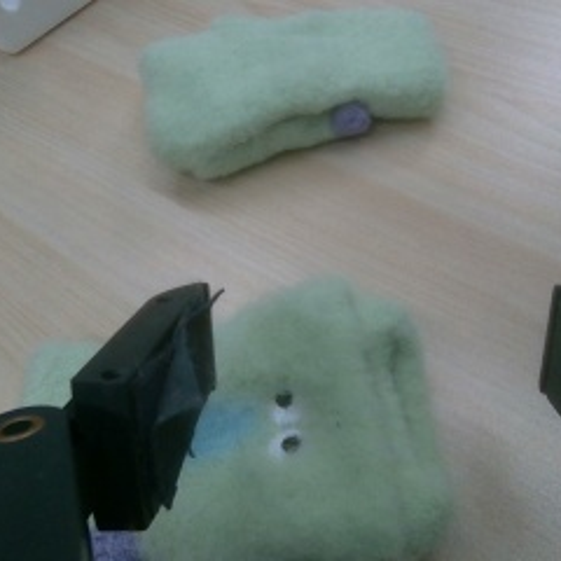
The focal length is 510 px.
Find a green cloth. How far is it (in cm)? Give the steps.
Position in the image: (246, 82)
Edge pixels: (147, 119), (432, 35)
Apparent span = sqrt((432 - 147)^2 + (119 - 35)^2) = 297 px
Physical span ≈ 11.2 cm
Depth = focal length * physical span / apparent span = 510 * 11.2 / 297 = 19.2 cm
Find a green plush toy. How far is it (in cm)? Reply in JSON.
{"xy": [312, 482], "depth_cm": 11.0}
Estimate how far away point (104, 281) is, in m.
0.17
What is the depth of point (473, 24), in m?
0.22
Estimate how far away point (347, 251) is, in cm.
16.6
